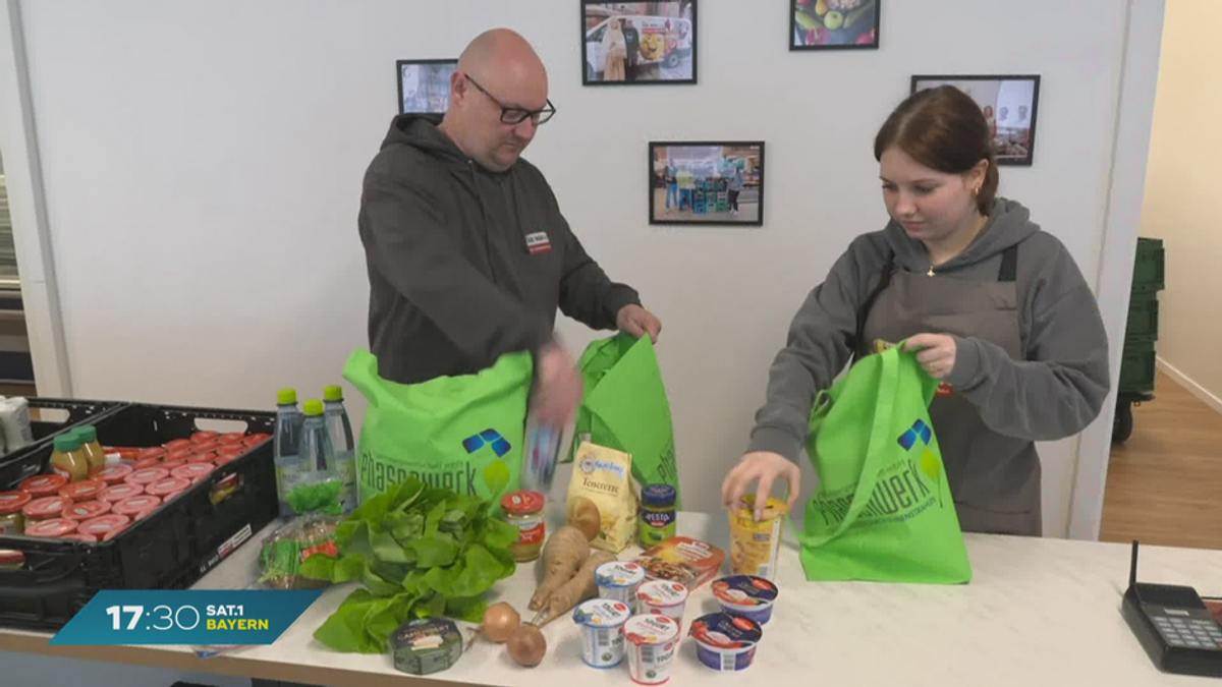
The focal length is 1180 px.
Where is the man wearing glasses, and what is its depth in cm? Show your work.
Location: (479, 238)
Edges: (464, 52), (542, 418)
Size in the image = √((542 − 464)² + (418 − 52)²) = 374 px
Real size ≈ 65.6 cm
Distance from the camera = focal length × real size ÷ size in the image = 1180 × 65.6 ÷ 374 = 207.0 cm
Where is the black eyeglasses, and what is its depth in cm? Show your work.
Location: (517, 111)
Edges: (463, 74), (546, 120)
Size in the image = √((546 − 463)² + (120 − 74)²) = 95 px
Real size ≈ 16.4 cm
Distance from the camera = focal length × real size ÷ size in the image = 1180 × 16.4 ÷ 95 = 203.7 cm
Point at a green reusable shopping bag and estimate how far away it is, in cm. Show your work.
Location: (880, 480)
Edges: (870, 356), (890, 581)
Size in the image = √((890 − 870)² + (581 − 356)²) = 226 px
Real size ≈ 32.5 cm
Distance from the camera = focal length × real size ÷ size in the image = 1180 × 32.5 ÷ 226 = 169.7 cm
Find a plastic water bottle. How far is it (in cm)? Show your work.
Location: (287, 445)
Edges: (285, 515), (288, 389)
Size in the image = √((288 − 285)² + (515 − 389)²) = 126 px
Real size ≈ 20.4 cm
Distance from the camera = focal length × real size ÷ size in the image = 1180 × 20.4 ÷ 126 = 191.0 cm
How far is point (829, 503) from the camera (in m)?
1.741
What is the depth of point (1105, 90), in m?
2.674
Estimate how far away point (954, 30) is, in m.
2.701
